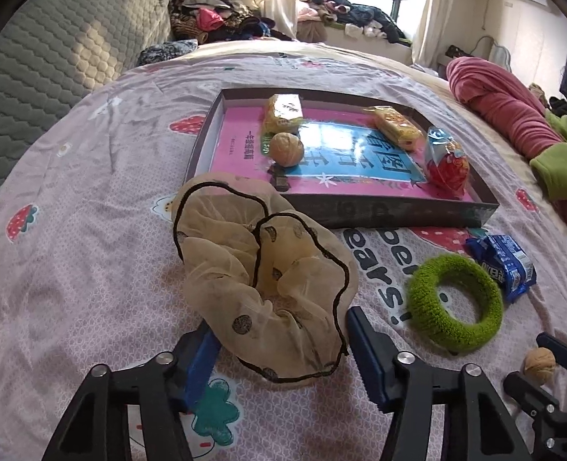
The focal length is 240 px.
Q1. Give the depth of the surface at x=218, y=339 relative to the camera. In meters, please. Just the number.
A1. 0.089

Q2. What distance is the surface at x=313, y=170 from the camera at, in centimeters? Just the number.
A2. 22.1

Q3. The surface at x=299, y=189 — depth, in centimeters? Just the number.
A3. 20.2

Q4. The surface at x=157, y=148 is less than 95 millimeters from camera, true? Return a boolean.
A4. false

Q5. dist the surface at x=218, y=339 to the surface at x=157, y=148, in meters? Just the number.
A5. 0.233

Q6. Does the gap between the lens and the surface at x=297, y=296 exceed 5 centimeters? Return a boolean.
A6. true

